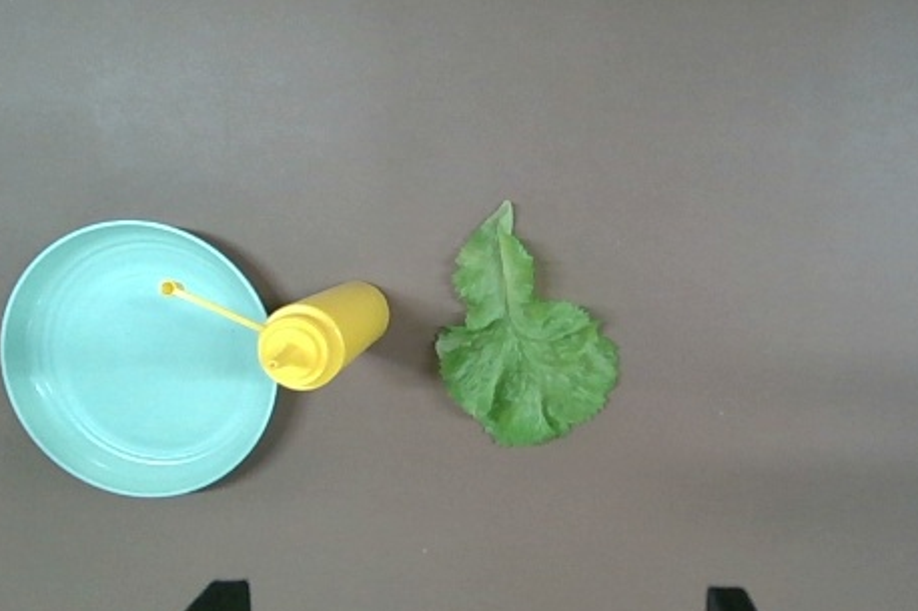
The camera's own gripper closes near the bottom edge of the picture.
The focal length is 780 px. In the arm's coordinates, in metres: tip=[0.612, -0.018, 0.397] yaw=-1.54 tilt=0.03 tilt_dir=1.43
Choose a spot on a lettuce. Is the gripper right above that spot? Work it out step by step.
Lettuce: pixel (528, 347)
Where the gripper would land: (531, 345)
Offset right in the picture ≈ -0.003 m
Offset up in the picture ≈ -0.001 m
Picture right, in the arm's axes = (cos(yaw), sin(yaw)) = (cos(-1.54), sin(-1.54)) = (0.031, -1.000)
Picture up, in the arm's axes = (-sin(yaw), cos(yaw)) = (1.000, 0.031)
Move = offset right × picture right + offset up × picture up = -0.003 × (0.031, -1.000) + (-0.001) × (1.000, 0.031) = (-0.001, 0.003) m
New position = tip + move = (0.612, -0.018) + (-0.001, 0.003) = (0.611, -0.015) m
Length of the move = √((-0.001)² + 0.003²) = 0.003 m
Lined up (within 0.02 m)? 0.003 < 0.02, so yes
